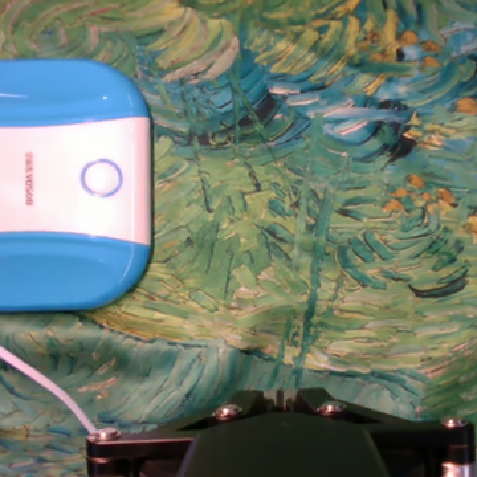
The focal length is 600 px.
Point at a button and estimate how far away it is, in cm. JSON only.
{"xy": [101, 172], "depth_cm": 40.1}
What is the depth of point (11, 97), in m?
0.40
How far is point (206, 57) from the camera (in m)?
0.44
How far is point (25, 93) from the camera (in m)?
0.40
